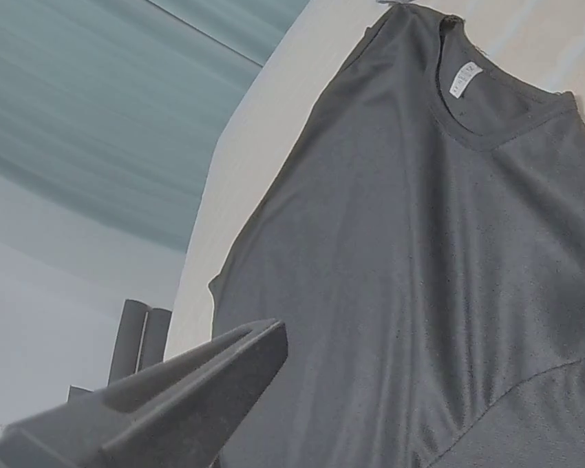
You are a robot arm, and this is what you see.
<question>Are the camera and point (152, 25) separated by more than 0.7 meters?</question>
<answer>yep</answer>
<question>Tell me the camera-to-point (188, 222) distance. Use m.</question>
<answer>2.63</answer>
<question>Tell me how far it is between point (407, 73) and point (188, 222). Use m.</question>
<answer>2.47</answer>
